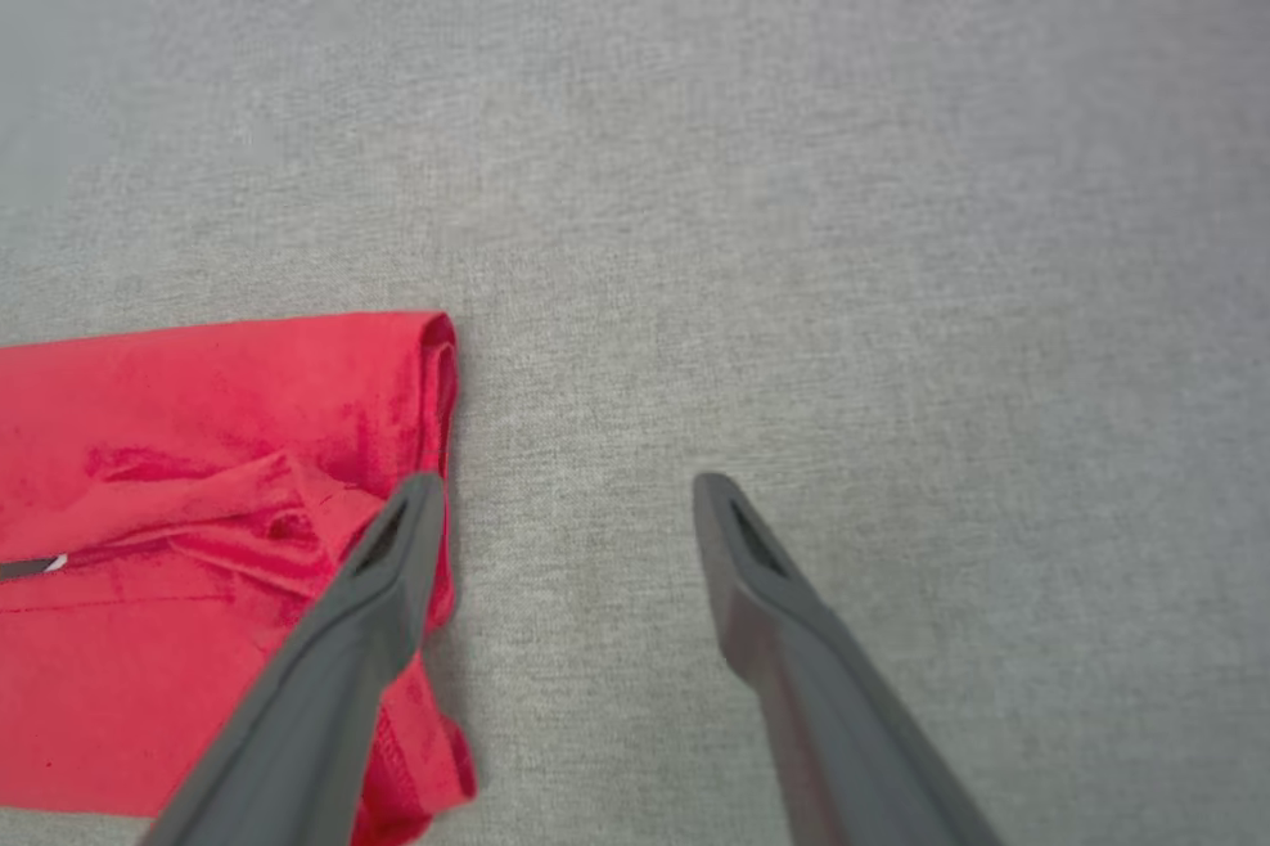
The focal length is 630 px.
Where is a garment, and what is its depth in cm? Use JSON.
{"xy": [55, 518], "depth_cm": 18.8}
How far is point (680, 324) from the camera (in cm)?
17.6
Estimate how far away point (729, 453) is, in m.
0.164
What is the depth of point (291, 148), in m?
0.227
